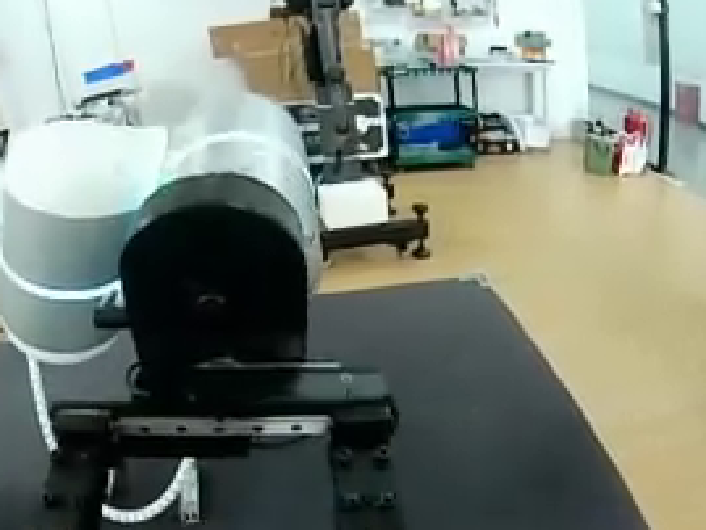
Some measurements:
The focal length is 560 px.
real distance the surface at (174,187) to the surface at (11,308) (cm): 22.2
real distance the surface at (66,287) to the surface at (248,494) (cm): 22.2
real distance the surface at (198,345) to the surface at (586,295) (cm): 224.0
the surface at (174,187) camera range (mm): 187
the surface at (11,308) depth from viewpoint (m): 0.323
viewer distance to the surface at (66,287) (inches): 12.1
